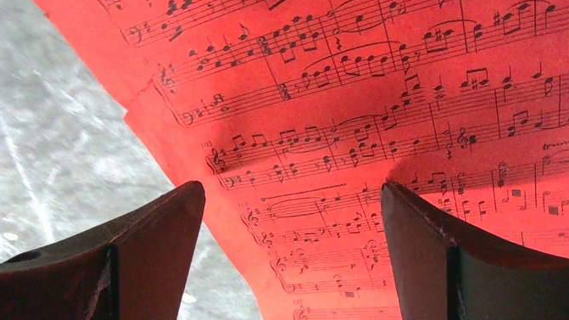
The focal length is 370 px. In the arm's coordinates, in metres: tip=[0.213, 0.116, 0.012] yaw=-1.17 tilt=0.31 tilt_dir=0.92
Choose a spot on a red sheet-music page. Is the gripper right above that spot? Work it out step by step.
Red sheet-music page: at (320, 67)
Going straight down, the gripper lands at: (294, 179)
Offset right in the image ~ 0.010 m
Offset up in the image ~ 0.050 m
Image right, in the arm's axes = (cos(yaw), sin(yaw)) = (cos(-1.17), sin(-1.17)) = (0.390, -0.921)
Image up, in the arm's axes = (-sin(yaw), cos(yaw)) = (0.921, 0.390)
Move = offset right * image right + offset up * image up = 0.010 * (0.390, -0.921) + 0.050 * (0.921, 0.390) = (0.050, 0.010) m
Goal = tip + move = (0.213, 0.116) + (0.050, 0.010) = (0.263, 0.126) m
Distance to move = sqrt(0.050**2 + 0.010**2) = 0.051 m
Lined up (within 0.02 m)? 0.051 >= 0.02, so no
